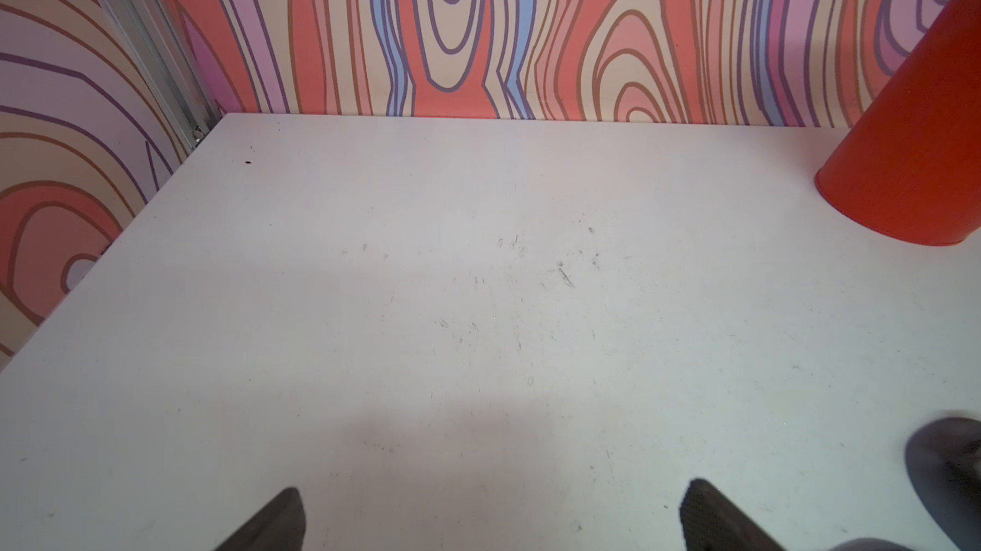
Determine the axial distance between the fingertips and the red cup. (in cm)
20.6
Which direction and how far sideways to align the fingertips with the red cup? (in cm) Use signs: + is right.
+30.5
